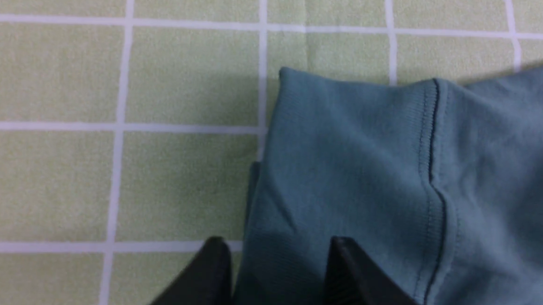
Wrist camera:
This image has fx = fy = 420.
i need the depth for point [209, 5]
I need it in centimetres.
16

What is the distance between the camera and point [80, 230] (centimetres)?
13

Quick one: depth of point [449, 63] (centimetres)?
16

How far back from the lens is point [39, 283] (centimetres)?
13

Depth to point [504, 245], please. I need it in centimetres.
14

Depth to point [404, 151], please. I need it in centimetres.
14

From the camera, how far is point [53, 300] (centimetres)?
13

